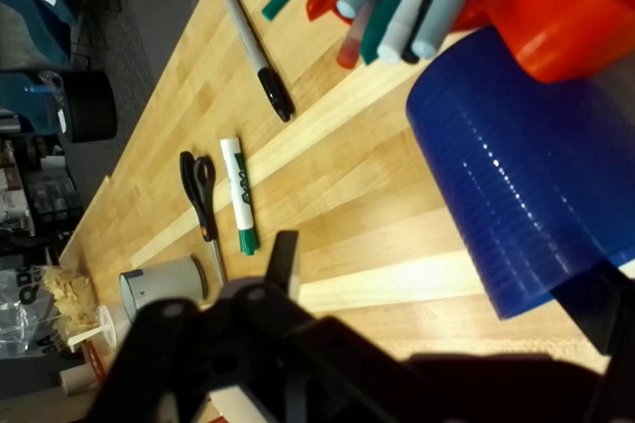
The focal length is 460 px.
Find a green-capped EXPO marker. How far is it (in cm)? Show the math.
Pixel: (229, 144)
Opposite edges: (230, 138), (252, 254)
Apparent span = √((252 - 230)² + (254 - 138)²) = 118 px
Physical span ≈ 11.8 cm
Depth = focal length · physical span / apparent span = 460 · 11.8 / 118 = 46.0 cm
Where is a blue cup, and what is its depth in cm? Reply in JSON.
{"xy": [569, 196], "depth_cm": 13.7}
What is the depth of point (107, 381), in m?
0.09
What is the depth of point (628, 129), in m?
0.15
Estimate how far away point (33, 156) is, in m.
5.29
